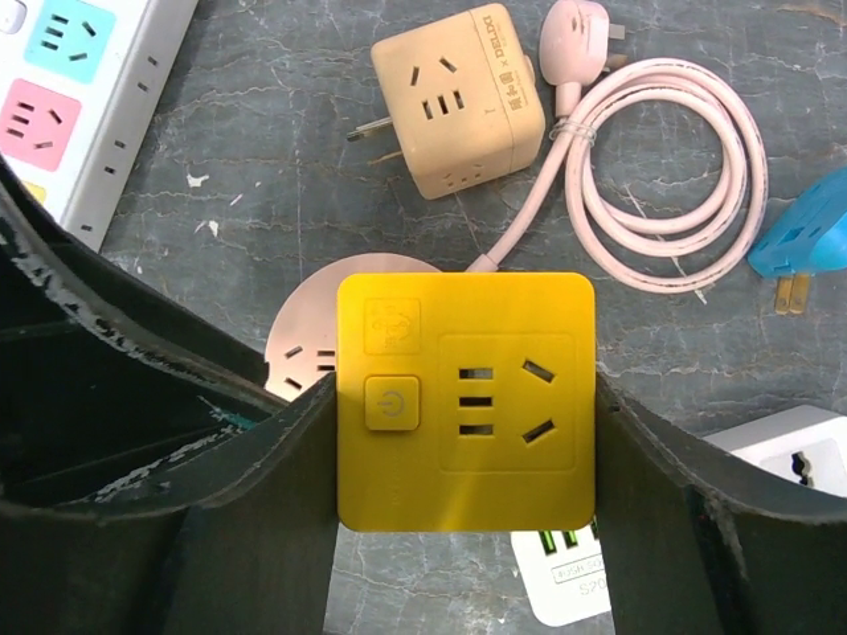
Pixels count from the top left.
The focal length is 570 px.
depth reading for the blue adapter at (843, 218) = 208 millimeters
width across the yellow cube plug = 58 millimeters
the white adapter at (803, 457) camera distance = 242 millimeters
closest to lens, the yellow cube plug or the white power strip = the yellow cube plug
